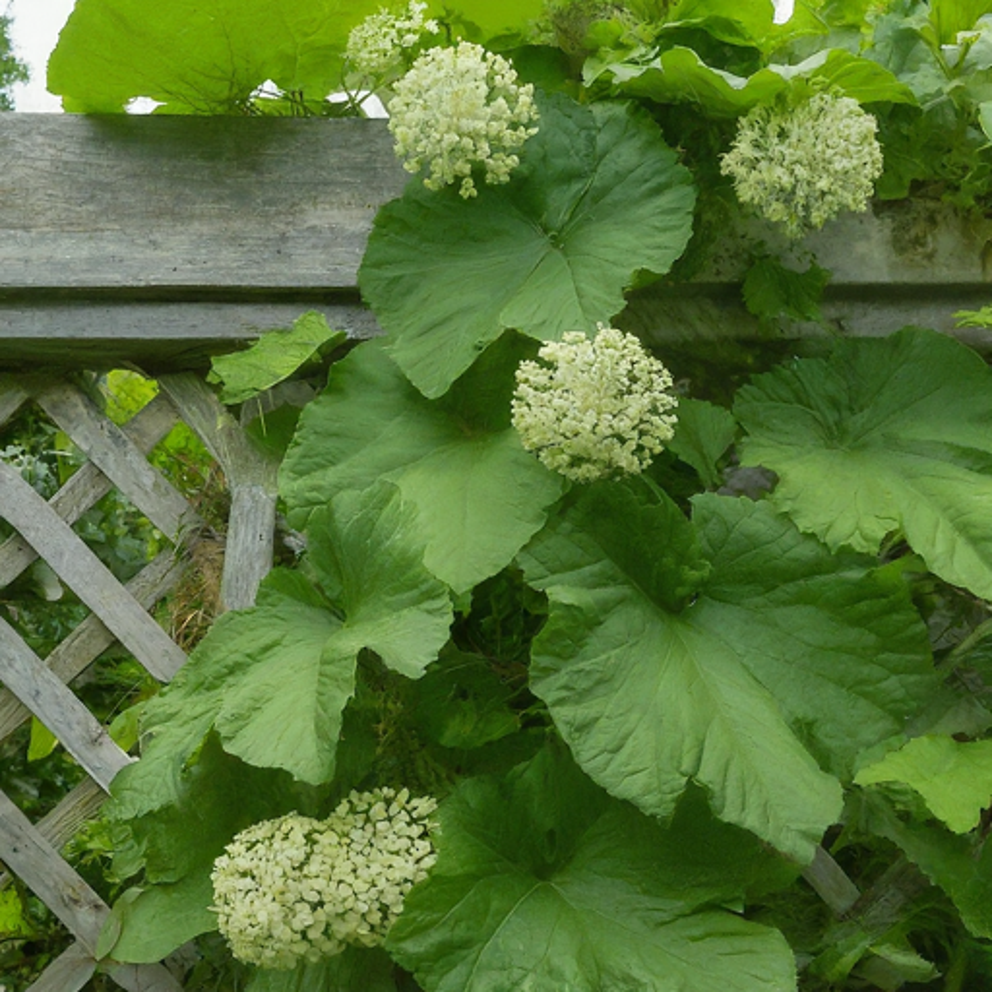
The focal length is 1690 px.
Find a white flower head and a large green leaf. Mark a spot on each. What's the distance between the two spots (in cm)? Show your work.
White flower head: at (322, 878), depth ≈ 107.8 cm
Large green leaf: at (719, 657), depth ≈ 113.3 cm
Difference across the image ≈ 29.5 cm
Depth difference = 113.3 − 107.8 = 5.5 cm
Straight-line distance = √(difference across the image² + depth difference²) = √(29.5² + 5.5²) = 30.0 cm
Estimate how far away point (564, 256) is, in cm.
119.2
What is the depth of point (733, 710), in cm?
110.7
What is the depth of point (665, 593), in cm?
115.6
